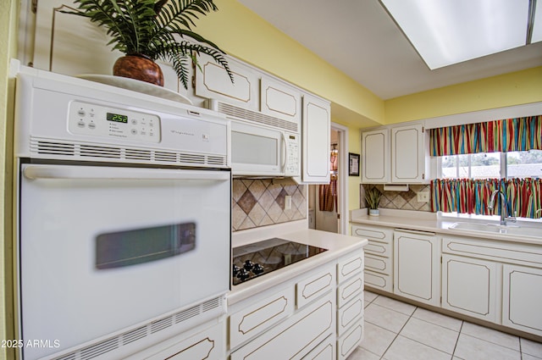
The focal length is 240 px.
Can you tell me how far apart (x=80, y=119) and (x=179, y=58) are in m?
0.61

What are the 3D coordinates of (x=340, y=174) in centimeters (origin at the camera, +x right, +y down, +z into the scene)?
(89, -8, 307)

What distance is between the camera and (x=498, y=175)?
2611 millimetres

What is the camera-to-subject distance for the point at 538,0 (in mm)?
1337

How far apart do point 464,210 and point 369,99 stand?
169 centimetres

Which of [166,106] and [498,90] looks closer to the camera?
[166,106]

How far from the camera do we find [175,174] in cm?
72

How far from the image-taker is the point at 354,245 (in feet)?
5.82

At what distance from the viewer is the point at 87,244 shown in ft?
1.90

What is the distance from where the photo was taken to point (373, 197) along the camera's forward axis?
335 centimetres

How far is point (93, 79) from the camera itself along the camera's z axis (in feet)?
2.30

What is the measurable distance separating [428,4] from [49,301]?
2.10 meters

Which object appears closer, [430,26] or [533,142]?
[430,26]

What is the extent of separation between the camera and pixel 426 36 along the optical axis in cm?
169

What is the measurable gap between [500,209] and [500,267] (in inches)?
28.5

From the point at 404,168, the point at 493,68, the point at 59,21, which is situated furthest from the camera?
the point at 404,168

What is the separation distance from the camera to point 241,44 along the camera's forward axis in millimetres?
1480

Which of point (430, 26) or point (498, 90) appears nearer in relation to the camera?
point (430, 26)

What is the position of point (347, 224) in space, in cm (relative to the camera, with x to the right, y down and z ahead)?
(98, 56, 303)

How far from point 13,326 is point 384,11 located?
2.18 metres

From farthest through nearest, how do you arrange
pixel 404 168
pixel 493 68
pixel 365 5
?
pixel 404 168, pixel 493 68, pixel 365 5

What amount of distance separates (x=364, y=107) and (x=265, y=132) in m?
1.84

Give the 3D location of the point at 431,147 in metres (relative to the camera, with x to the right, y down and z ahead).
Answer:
(2.01, -0.40, 2.97)
